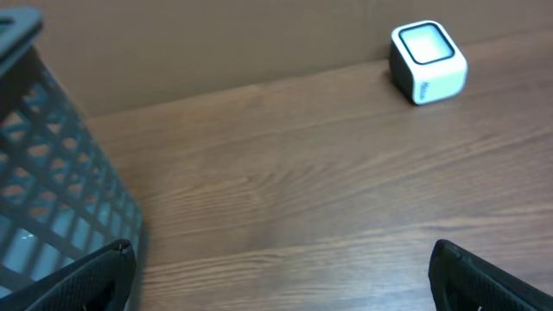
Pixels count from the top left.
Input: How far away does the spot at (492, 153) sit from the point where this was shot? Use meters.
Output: 0.389
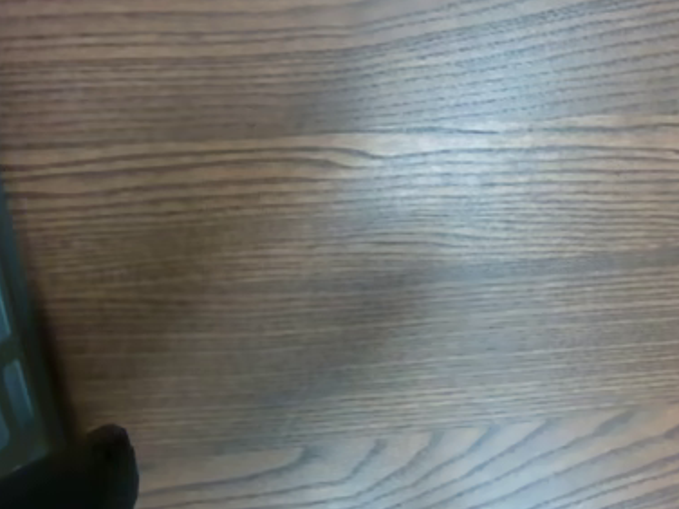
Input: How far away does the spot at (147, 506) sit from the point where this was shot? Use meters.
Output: 0.323
